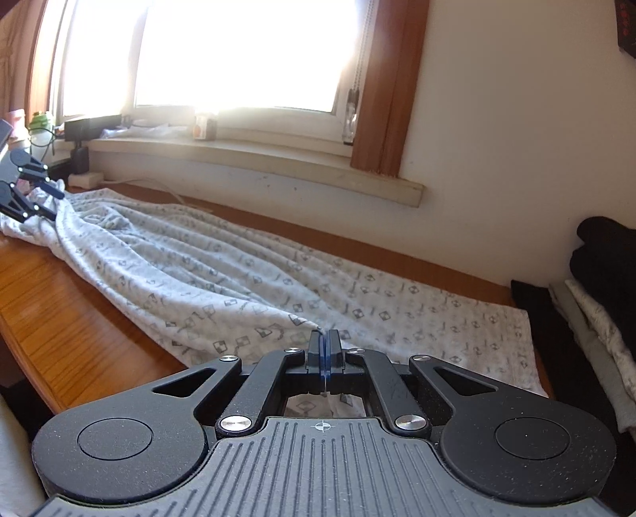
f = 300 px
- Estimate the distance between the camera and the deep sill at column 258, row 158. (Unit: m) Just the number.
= 0.417
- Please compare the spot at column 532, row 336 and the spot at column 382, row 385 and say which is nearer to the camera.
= spot at column 382, row 385
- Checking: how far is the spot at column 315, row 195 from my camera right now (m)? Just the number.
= 0.451
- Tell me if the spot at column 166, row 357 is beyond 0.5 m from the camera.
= No
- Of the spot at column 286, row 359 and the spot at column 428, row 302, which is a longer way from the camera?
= spot at column 428, row 302
